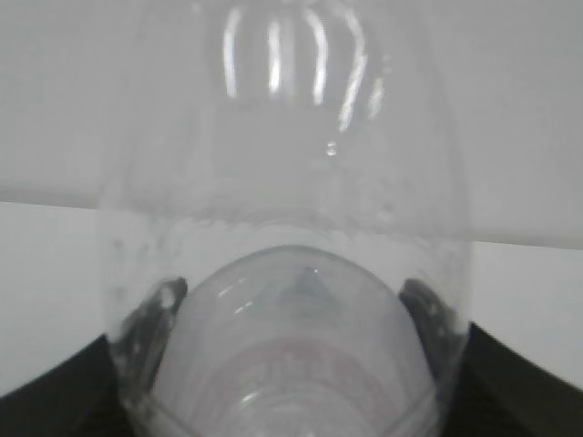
- The spot at column 35, row 64 — depth? (Unit: cm)
= 37.2
- How far from the spot at column 453, row 54 is the spot at column 84, row 236? (Unit: cm)
= 34.3
- Give the depth of the spot at column 65, row 184 relative to the camera. (Unit: cm)
= 44.3
- what is distance of the spot at column 84, row 236 to the camera
(Unit: cm)
= 40.0
- How far is the spot at column 72, row 103 from where the picture was taken? (Unit: cm)
= 39.1
- Find the depth of the spot at column 453, row 54. (Unit: cm)
= 33.8
